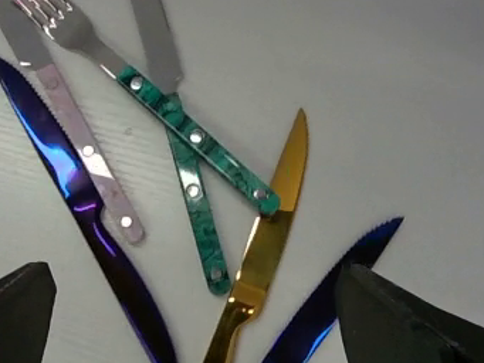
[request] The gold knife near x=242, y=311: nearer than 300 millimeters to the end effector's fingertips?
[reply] yes
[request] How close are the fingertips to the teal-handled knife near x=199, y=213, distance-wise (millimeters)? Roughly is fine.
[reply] 150 millimeters
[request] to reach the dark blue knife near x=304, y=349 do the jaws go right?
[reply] yes
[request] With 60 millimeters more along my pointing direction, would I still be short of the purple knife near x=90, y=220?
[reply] yes
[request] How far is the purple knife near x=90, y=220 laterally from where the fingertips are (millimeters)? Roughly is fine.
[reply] 56 millimeters left
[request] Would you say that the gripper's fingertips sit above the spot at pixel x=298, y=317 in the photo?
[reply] yes
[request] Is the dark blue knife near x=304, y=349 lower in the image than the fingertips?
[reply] yes
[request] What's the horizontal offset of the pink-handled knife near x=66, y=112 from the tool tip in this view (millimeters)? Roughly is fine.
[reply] 72 millimeters left
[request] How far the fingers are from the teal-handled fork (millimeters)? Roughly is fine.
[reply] 159 millimeters
